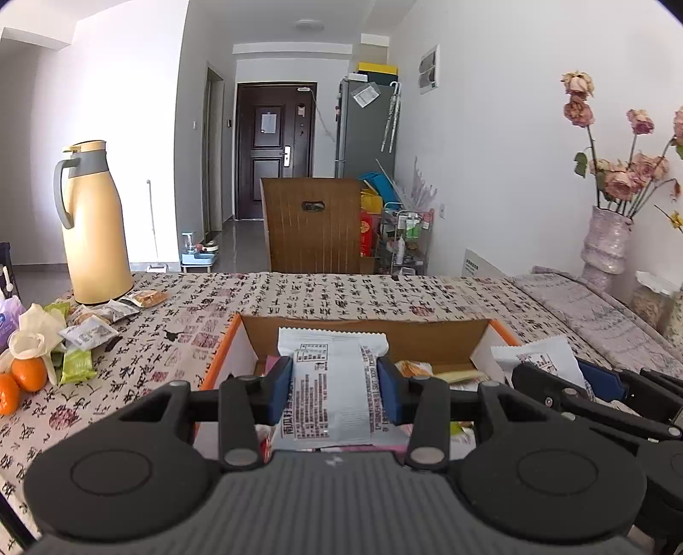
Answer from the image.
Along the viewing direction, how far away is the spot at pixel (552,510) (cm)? roughly 3.5 cm
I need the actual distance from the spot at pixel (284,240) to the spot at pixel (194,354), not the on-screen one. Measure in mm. roughly 795 mm
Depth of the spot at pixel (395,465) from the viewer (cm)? roughly 5.7 cm
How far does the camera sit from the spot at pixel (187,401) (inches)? roughly 3.3 in
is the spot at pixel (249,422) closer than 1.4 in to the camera no
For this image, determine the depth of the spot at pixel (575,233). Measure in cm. roughly 80.9 cm
